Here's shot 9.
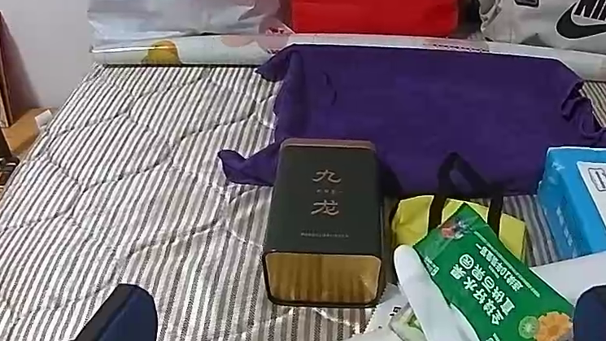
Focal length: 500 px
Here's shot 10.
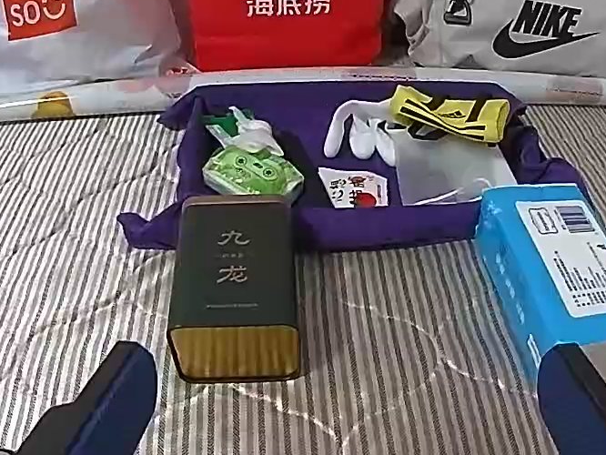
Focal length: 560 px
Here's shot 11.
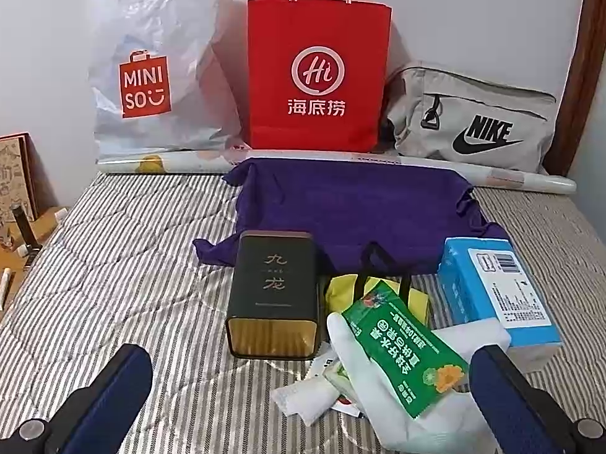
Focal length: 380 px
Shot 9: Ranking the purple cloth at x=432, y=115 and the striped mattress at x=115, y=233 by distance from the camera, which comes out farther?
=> The purple cloth.
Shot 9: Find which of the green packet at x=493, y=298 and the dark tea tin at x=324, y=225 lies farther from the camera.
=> The dark tea tin.
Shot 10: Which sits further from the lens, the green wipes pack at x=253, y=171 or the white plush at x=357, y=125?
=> The white plush.
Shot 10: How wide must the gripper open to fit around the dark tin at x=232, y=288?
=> About 7.8 centimetres.
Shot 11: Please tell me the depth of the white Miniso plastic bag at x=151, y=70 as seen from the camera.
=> About 49.7 centimetres.
